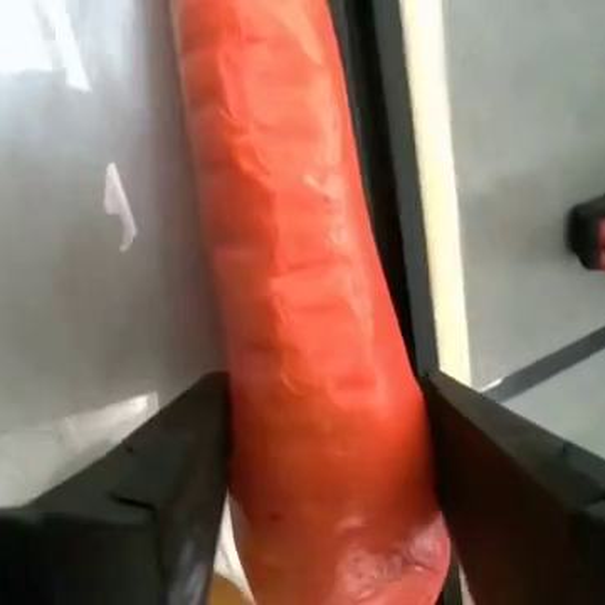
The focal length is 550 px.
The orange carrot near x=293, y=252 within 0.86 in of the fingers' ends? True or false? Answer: false
